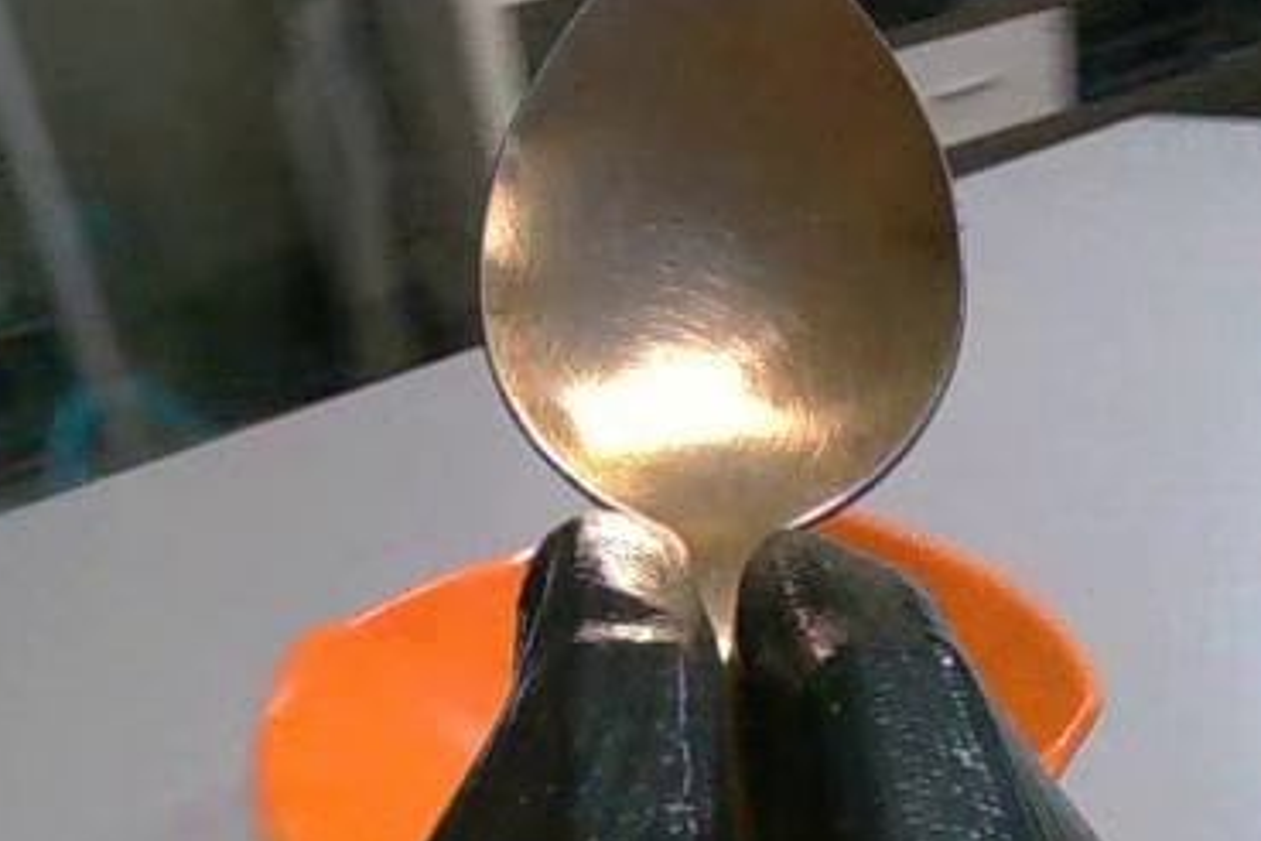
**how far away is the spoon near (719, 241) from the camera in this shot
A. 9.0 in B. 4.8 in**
B

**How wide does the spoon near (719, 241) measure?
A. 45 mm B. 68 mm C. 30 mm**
A

